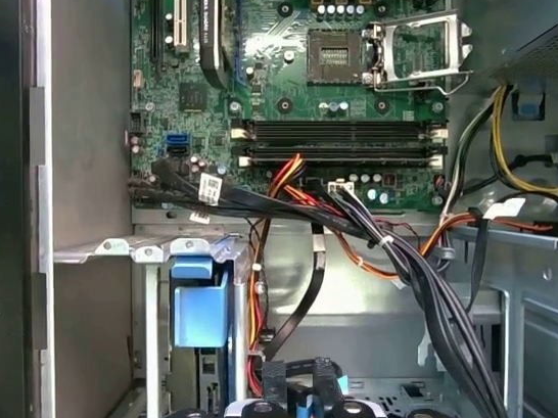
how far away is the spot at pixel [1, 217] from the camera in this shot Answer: Around 15.8 cm
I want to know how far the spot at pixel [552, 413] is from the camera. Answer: Around 19.3 cm
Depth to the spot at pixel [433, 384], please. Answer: Around 33.0 cm
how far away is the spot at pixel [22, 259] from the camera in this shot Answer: Around 15.9 cm
